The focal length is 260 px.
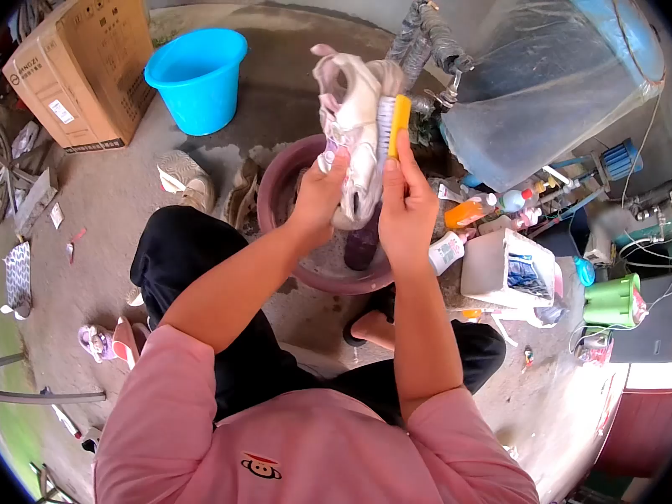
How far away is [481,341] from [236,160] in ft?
2.801

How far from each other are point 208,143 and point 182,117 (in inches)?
5.92

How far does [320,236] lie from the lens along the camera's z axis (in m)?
0.279

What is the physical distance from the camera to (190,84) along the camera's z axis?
20.76 inches

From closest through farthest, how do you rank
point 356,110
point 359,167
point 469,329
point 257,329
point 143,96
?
point 356,110
point 359,167
point 257,329
point 469,329
point 143,96

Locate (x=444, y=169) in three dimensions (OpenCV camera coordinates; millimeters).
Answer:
(454, -341, 972)

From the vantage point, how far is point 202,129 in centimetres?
72.3

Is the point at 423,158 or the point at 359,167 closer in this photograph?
the point at 359,167

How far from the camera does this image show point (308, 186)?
278 mm

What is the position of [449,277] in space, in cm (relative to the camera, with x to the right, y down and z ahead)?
(31.5, 7.3, 66.3)

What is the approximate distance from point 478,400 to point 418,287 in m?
0.961

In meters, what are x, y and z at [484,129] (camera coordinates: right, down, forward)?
(0.372, -0.302, 0.509)

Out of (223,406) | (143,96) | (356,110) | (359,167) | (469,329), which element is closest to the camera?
(356,110)

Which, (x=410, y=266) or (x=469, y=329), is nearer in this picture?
(x=410, y=266)

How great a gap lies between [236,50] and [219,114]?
225mm

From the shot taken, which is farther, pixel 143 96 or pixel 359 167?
pixel 143 96

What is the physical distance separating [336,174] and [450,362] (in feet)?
0.846

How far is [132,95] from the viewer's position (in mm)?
607

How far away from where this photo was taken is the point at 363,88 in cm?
20.7

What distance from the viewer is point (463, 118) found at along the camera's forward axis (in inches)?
21.51

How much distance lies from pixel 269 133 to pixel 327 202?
2.387ft

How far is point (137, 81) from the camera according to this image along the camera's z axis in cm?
59.1

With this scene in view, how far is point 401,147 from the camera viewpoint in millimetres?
230
